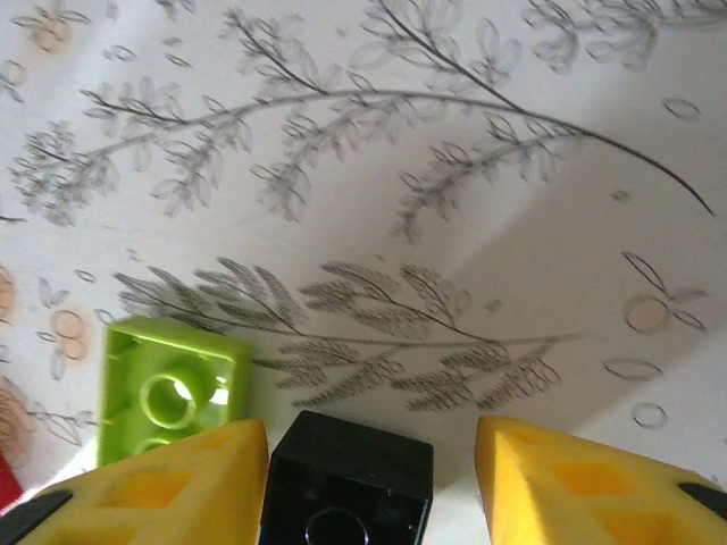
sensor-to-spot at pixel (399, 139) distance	3.8 in
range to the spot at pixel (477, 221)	3.8 in
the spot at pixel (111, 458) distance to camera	4.2 in
